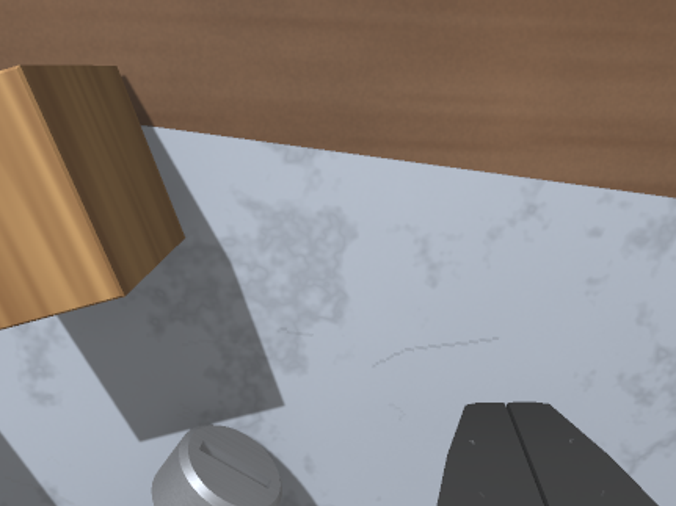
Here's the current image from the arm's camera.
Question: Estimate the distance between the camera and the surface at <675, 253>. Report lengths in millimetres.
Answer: 110 mm

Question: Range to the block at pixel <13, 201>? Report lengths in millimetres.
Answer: 80 mm

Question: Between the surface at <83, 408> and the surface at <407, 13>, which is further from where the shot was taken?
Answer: The surface at <83, 408>

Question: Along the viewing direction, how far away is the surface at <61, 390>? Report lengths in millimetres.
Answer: 123 mm

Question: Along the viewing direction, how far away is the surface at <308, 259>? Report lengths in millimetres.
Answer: 113 mm

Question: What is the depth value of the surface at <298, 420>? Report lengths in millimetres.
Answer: 124 mm

